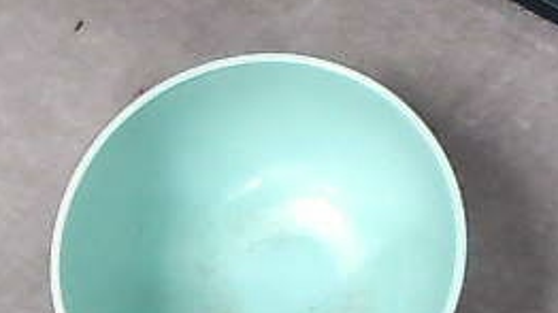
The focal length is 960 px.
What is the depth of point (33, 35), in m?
0.393
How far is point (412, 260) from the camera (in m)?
0.295
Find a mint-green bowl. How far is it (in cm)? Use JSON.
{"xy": [260, 245], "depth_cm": 32.8}
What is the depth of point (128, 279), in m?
0.316
